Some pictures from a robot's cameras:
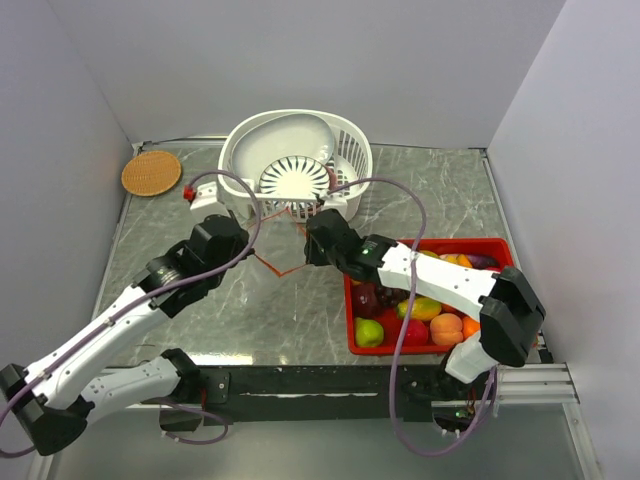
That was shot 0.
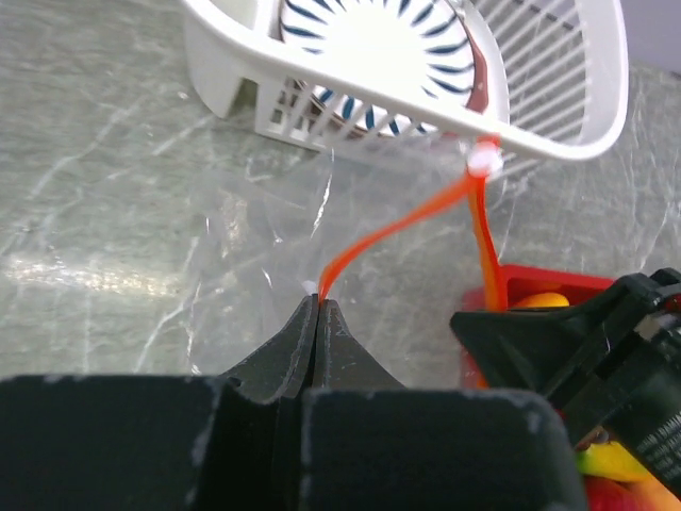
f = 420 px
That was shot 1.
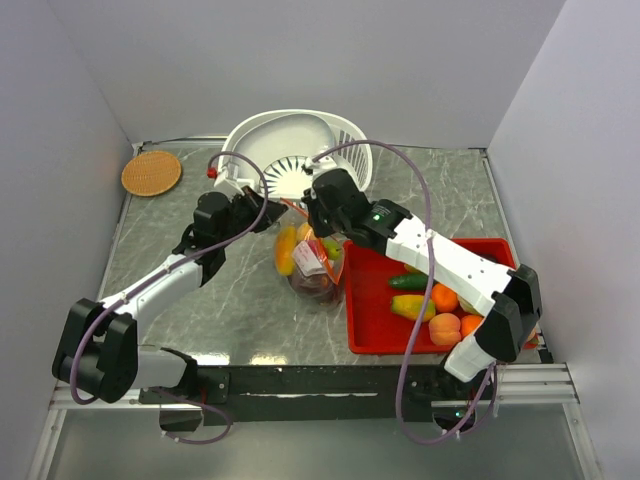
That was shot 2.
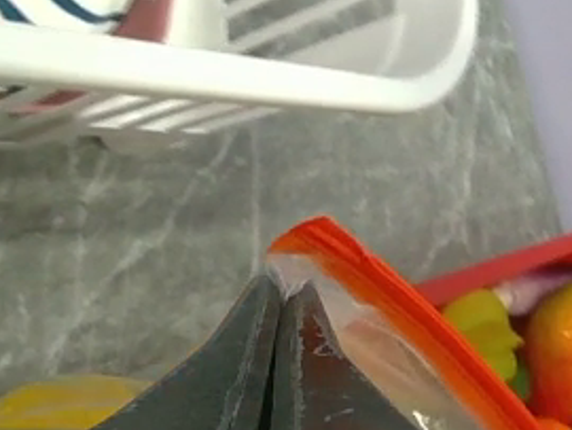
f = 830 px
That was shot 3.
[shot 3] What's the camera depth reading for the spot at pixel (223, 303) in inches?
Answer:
The spot at pixel (223, 303) sits about 16.6 inches away.
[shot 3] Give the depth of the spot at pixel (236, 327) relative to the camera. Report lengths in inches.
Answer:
Close to 4.6 inches.
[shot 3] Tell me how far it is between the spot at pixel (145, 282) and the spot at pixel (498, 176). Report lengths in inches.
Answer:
Roughly 15.0 inches in a straight line.
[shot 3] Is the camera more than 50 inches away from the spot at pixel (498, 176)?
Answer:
nope
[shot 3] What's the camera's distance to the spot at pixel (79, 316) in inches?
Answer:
It's 14.1 inches away.
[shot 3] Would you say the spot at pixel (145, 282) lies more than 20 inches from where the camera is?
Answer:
nope
